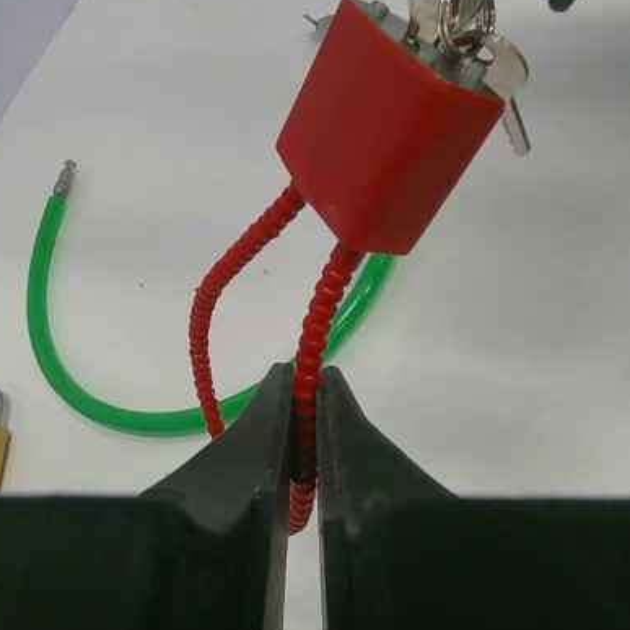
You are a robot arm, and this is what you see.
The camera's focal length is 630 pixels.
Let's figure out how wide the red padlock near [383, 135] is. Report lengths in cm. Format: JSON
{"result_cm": 3.1}
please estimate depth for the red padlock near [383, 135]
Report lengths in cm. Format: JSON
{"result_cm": 9.3}
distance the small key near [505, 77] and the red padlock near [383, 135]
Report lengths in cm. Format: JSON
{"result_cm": 2.2}
